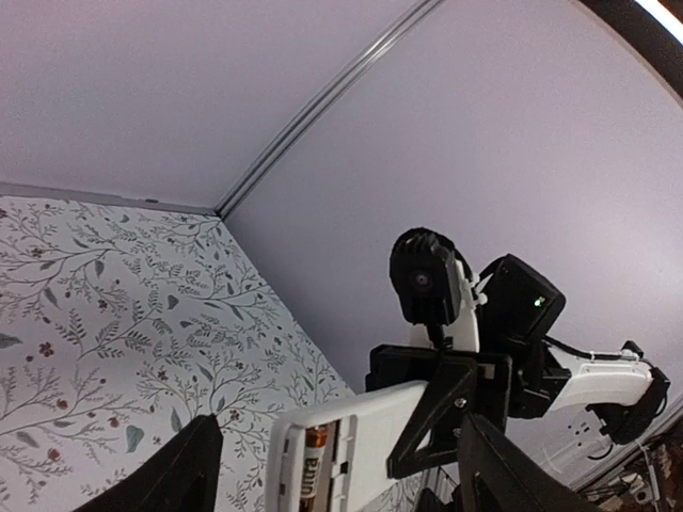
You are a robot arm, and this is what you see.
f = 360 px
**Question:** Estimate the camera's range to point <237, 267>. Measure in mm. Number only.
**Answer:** 697

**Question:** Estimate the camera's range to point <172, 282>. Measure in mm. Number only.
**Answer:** 514

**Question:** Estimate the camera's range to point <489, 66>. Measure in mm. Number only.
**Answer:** 654

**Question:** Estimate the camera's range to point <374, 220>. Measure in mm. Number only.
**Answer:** 737

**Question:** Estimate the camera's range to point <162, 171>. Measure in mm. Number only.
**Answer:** 606

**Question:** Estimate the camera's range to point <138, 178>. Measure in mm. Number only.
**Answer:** 571

